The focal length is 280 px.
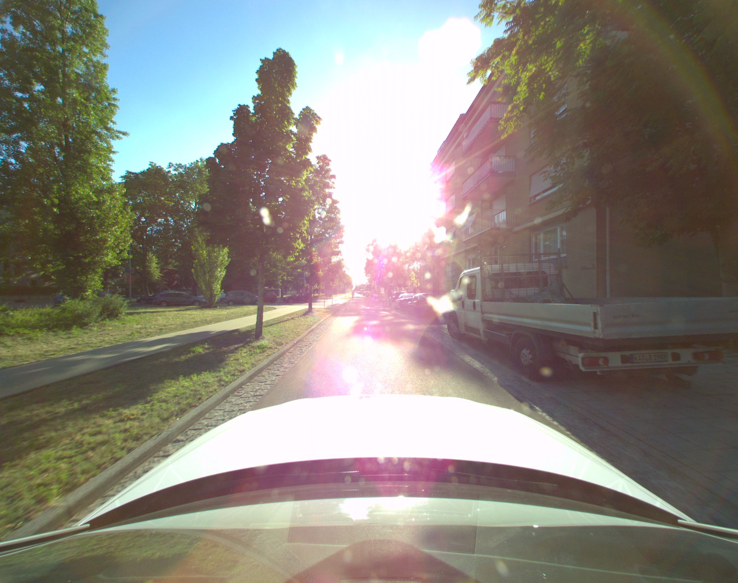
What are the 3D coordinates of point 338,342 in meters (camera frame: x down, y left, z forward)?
(1.54, 1.07, 8.24)

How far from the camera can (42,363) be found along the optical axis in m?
5.33

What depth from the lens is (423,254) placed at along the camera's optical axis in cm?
2877

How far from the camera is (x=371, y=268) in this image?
62.7 metres

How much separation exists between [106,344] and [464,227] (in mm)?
17920

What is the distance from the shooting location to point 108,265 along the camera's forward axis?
16616mm

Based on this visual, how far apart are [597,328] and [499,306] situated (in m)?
2.32

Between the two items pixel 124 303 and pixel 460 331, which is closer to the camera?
pixel 460 331

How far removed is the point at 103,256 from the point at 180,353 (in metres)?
17.0

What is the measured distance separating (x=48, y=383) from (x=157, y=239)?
36.1m

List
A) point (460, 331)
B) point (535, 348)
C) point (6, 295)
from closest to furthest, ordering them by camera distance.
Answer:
point (535, 348), point (460, 331), point (6, 295)

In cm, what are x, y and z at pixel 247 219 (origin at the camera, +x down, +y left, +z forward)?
(-169, 307, 669)

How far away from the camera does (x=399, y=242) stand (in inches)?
2312

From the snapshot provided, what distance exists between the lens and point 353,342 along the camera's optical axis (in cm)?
817

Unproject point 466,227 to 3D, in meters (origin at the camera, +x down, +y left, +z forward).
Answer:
(-4.00, -5.98, 17.90)

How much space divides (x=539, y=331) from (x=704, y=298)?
2.18 m

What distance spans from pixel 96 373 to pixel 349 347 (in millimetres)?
4930

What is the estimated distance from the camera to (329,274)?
2261 inches

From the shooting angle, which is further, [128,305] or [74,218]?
[74,218]

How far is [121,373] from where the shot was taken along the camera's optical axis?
500 centimetres

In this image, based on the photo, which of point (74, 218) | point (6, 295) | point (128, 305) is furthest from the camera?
point (6, 295)

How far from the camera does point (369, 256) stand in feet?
188

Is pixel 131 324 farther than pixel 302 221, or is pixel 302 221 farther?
pixel 131 324
